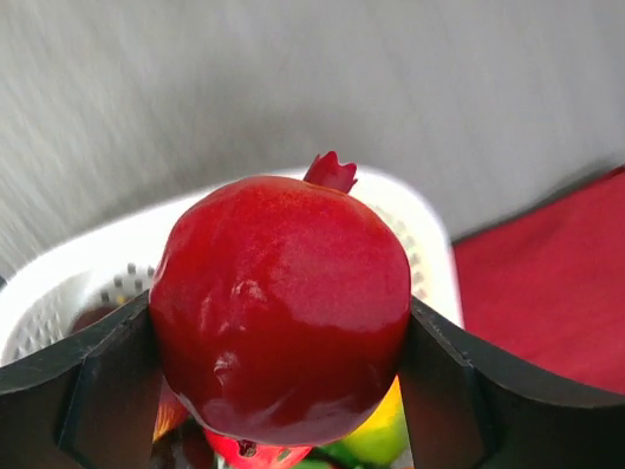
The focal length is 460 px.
**If I'm looking through this camera, how far away is the glossy red pomegranate-like fruit at (281, 305)? A rough figure will do.**
roughly 10 cm

**What is the true 3D distance from the glossy red pomegranate-like fruit at (281, 305) to the point at (246, 334)? A rough figure will do.**
roughly 1 cm

**what is distance between the point at (501, 49) and the point at (461, 43)
A rough figure will do.**
roughly 3 cm

**Estimate the distance between the camera and the point at (246, 334). A rough figure will do.**
roughly 10 cm

**How much farther from the camera is the point at (461, 43) than the point at (344, 317)? A rough figure will do.**
roughly 21 cm

**Under 13 cm from the camera, the point at (180, 102)?**
no

**What's the depth of the point at (522, 78) in this frame? A rough figure will do.**
roughly 34 cm

**Report the depth value at the point at (501, 49). A rough figure will do.**
roughly 33 cm

